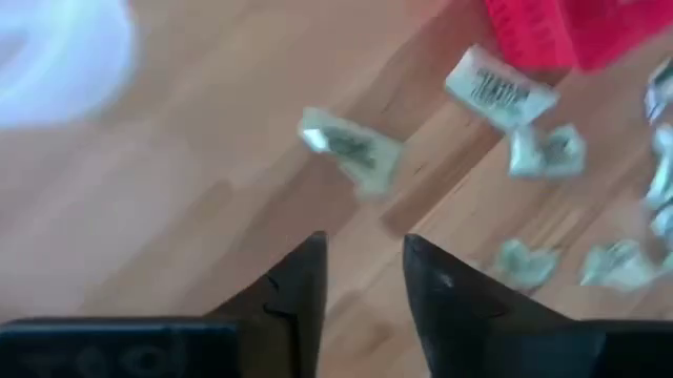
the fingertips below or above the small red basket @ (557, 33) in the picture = below
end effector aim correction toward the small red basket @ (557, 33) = 3.8 inches right / 2.9 inches up
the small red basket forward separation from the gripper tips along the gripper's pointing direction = 3.3 inches
